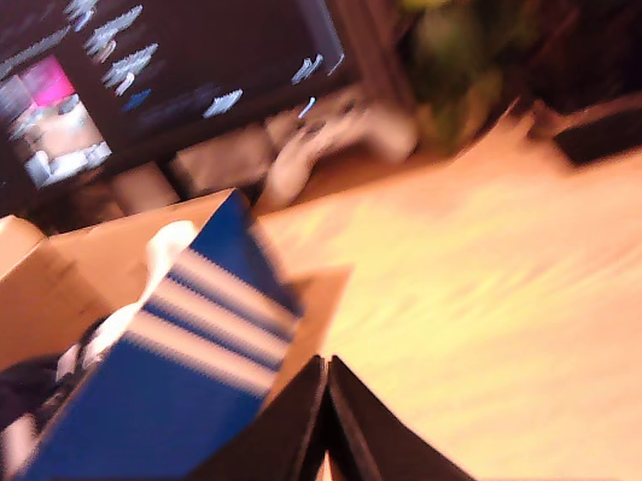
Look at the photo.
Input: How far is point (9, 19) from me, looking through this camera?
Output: It's about 18.7 inches away.
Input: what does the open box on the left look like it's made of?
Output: it looks like it's made of cardboard.
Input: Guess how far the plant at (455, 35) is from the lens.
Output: Roughly 15.2 inches from the viewpoint.
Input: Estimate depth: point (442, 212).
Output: Somewhere near 17.3 inches.
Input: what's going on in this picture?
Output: a blurry, tilted view of a light wooden tabletop with an open box that has a blue striped flap, a screen and a pale game controller behind it, and some greenery at the back.
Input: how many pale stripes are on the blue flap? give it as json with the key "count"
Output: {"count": 3}
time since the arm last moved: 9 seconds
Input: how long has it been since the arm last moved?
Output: 9 seconds
